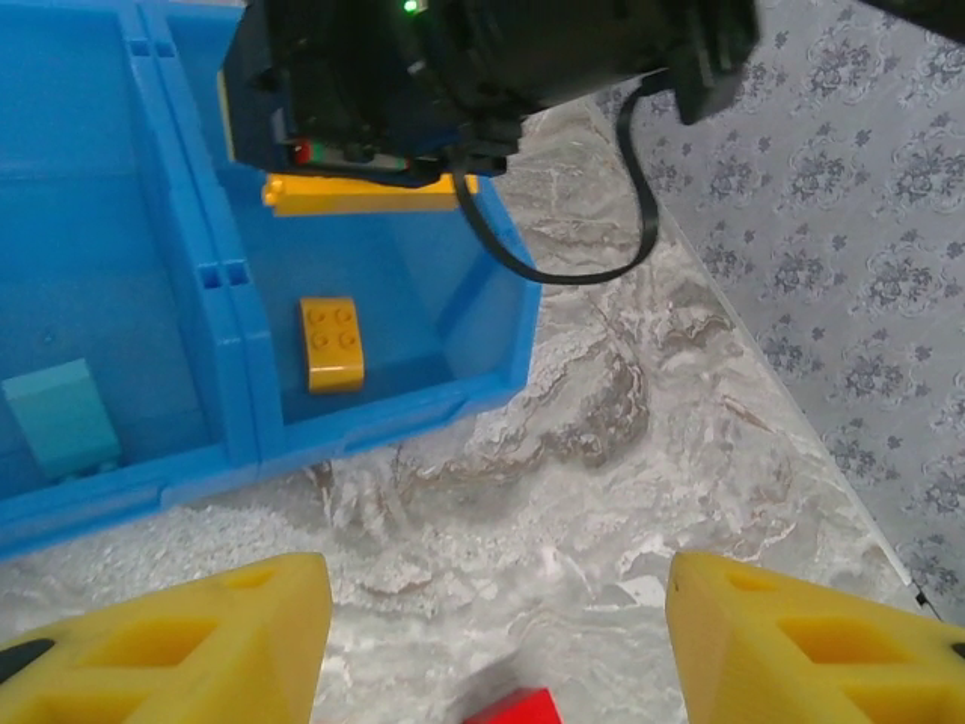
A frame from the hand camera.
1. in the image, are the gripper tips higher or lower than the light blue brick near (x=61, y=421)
In the image, the gripper tips appear lower than the light blue brick near (x=61, y=421).
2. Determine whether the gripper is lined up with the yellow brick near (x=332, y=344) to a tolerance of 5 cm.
Nope.
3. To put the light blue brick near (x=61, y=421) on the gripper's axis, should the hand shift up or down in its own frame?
It's down in the gripper's frame.
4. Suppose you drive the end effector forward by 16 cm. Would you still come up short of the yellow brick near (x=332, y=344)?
Yep.
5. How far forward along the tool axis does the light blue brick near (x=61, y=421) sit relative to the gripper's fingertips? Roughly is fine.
Still 16 cm.
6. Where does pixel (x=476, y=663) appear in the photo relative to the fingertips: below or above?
Pixel (x=476, y=663) appears below the fingertips in the photo.
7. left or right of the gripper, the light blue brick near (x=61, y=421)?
Should be left.
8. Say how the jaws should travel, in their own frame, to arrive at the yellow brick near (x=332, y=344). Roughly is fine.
Go 10 cm to the left, 7 cm down and 25 cm forward.
